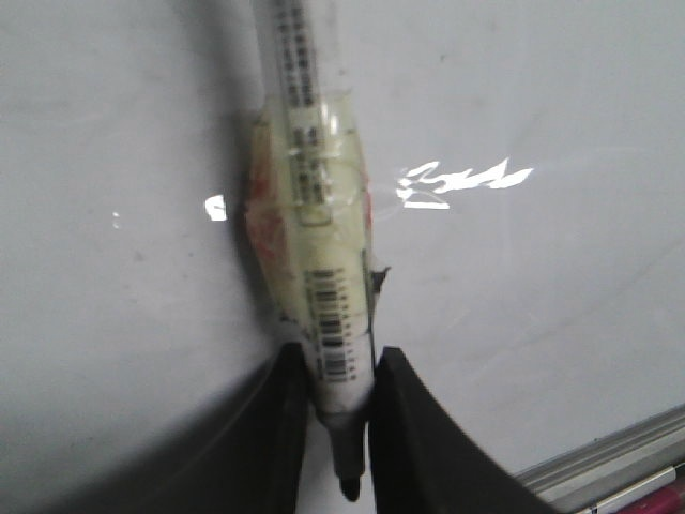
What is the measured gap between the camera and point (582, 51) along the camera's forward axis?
0.475 feet

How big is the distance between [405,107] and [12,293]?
0.089 m

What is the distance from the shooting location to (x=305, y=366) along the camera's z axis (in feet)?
0.333

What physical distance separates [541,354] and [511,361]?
11 mm

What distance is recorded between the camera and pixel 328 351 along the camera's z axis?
0.103m

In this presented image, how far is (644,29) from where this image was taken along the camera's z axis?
0.505ft

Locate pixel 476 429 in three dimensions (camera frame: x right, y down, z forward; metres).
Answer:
(0.038, 0.055, 0.150)

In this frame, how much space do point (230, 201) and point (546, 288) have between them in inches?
3.77

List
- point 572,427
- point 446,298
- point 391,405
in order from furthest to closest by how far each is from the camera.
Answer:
point 572,427
point 446,298
point 391,405

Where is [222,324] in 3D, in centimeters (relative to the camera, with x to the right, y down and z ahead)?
(-2.6, 1.9, 11.3)

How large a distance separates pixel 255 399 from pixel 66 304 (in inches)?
1.63

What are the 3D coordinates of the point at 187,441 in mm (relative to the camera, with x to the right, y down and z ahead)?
(-33, 44, 114)

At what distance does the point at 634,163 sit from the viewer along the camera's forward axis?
16.1 centimetres

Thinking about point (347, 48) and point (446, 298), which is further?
point (446, 298)

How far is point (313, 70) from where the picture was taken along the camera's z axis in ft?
0.286

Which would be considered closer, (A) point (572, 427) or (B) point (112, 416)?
(B) point (112, 416)

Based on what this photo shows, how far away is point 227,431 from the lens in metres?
0.077

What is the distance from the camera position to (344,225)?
9.4 cm

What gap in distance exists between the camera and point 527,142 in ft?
0.465

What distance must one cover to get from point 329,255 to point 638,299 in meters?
0.126

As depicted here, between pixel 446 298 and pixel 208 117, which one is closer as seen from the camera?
pixel 208 117

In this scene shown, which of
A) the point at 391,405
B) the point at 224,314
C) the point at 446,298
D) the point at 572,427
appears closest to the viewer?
the point at 391,405

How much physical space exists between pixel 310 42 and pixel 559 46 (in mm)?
85
